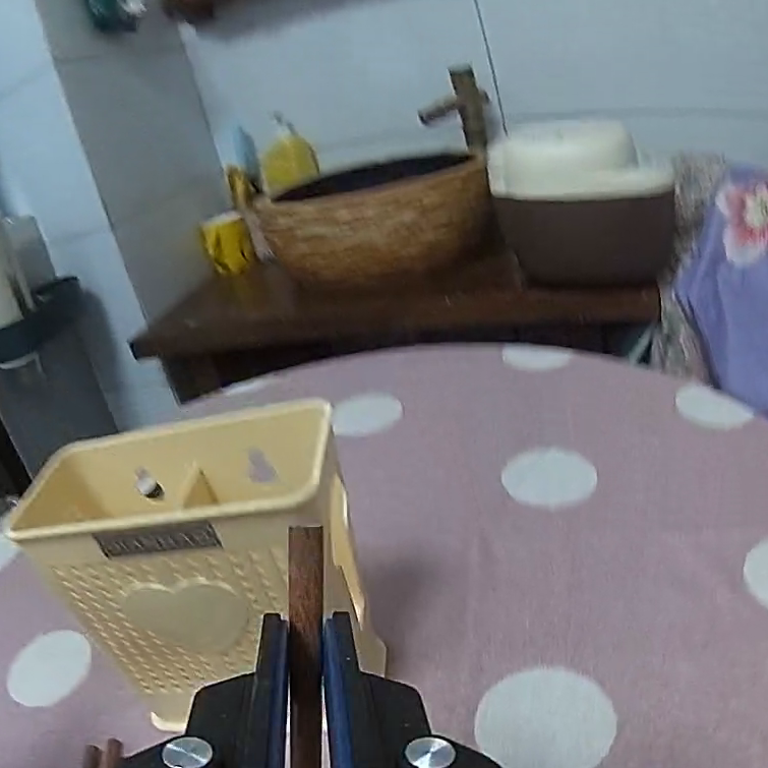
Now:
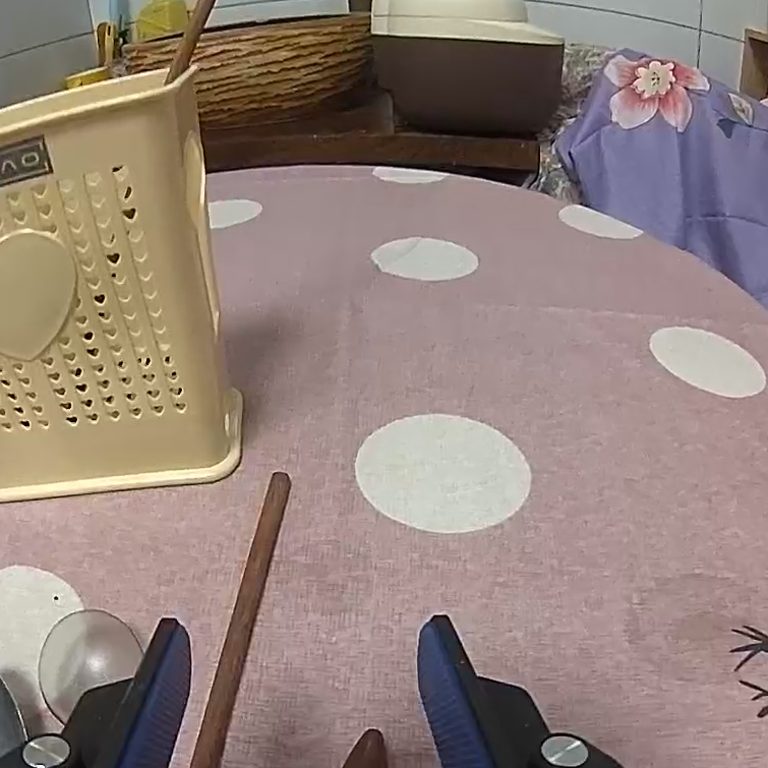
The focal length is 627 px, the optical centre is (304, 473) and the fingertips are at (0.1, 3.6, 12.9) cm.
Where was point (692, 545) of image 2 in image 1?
out of view
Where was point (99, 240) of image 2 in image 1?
[263, 590]
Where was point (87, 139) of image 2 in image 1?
[248, 528]
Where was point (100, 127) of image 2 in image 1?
[258, 521]
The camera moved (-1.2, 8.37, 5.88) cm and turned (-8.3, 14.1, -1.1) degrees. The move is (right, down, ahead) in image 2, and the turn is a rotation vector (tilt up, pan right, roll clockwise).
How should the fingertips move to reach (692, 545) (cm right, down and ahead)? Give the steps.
Match in image 1: out of view, so can't triangulate
Depth ≈ 20.6 cm
Right of the camera ≈ 14.9 cm
Down from the camera ≈ 2.8 cm
From the fingertips = (right, down, depth) − fingertips = (14.9, 2.8, 20.6) − (0.1, 3.6, 12.9) = (14.8, -0.8, 7.7) cm
If I closed now, would that point be between the fingertips? no
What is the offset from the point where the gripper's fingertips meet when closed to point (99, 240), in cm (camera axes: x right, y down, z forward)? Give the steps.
Match in image 1: (263, 590)
Lens distortion: too large to triangulate
Depth ≈ 18.0 cm
Right of the camera ≈ -6.5 cm
Down from the camera ≈ -7.3 cm
From the fingertips = (right, down, depth) − fingertips = (-6.5, -7.3, 18.0) − (0.1, 3.6, 12.9) = (-6.6, -10.9, 5.1) cm
If I closed now, would that point be between the fingertips? no
